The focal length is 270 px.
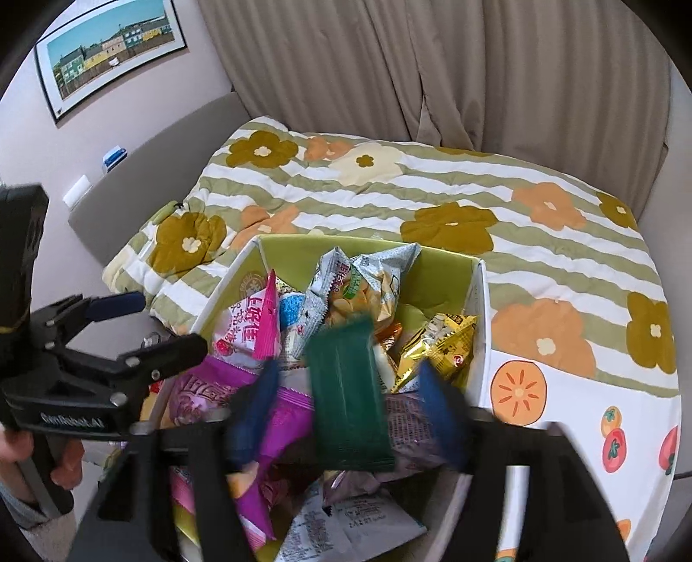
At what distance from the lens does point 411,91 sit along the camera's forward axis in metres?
0.81

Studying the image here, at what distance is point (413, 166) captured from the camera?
32.92 inches

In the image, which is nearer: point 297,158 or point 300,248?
point 300,248

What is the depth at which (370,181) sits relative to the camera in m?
0.82

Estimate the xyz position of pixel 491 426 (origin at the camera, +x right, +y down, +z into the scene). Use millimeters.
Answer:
(46, 42, 68)

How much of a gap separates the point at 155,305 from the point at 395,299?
0.77m

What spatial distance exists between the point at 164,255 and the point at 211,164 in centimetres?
44.8

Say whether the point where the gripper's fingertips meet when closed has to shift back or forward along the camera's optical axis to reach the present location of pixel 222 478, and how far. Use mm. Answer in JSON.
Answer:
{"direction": "back", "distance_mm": 80}

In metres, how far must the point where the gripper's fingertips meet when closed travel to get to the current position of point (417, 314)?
0.17

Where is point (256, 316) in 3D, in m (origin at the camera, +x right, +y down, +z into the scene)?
(-0.077, 0.019, 0.220)

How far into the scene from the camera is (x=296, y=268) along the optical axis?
28.5 centimetres

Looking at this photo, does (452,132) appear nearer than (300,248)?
No

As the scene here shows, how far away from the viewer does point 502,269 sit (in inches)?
21.00

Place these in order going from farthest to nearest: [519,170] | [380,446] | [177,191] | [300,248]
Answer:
[177,191] → [519,170] → [300,248] → [380,446]

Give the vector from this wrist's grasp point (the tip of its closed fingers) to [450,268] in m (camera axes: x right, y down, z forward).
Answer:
(0.093, -0.060, 0.097)

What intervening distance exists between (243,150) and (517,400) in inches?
44.73

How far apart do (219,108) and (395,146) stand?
0.86 m

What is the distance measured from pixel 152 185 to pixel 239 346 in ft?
3.29

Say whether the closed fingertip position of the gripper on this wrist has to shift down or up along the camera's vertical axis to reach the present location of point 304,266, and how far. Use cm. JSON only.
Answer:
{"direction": "up", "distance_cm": 6.6}

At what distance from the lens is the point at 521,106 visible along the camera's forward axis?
66.4cm

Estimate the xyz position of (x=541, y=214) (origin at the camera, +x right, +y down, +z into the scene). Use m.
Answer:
(0.588, -0.241, 0.610)

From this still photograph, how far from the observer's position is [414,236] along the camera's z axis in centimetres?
63.5

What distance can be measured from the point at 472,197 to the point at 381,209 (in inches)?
11.23

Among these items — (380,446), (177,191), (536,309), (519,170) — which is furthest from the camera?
(177,191)

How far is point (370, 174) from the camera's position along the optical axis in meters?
0.83

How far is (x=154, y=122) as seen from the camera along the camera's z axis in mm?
714

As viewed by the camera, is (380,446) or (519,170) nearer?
(380,446)
